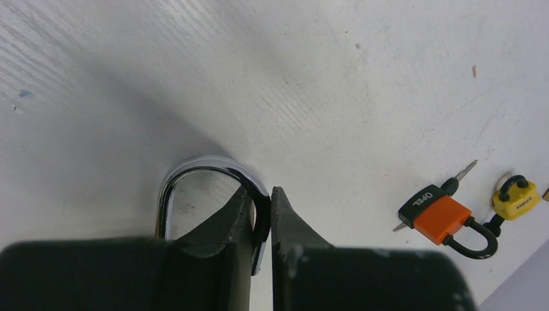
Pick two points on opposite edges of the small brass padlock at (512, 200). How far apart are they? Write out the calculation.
Actual size ≈ 5.4 cm
Opposite edges: (499, 214), (531, 182)
Size in pixels = √((531 - 499)² + (214 - 182)²) = 45 px
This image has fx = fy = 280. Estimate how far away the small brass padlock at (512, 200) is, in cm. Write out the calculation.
Distance from the camera = focal length × actual size / size in pixels = 280 × 5.4 / 45 = 33.6 cm
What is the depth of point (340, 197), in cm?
21.4
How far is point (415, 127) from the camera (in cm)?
21.5
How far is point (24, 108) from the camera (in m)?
0.101
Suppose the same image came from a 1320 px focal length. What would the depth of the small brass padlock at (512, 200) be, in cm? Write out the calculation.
Distance from the camera = focal length × actual size / size in pixels = 1320 × 5.4 / 45 = 158.4 cm
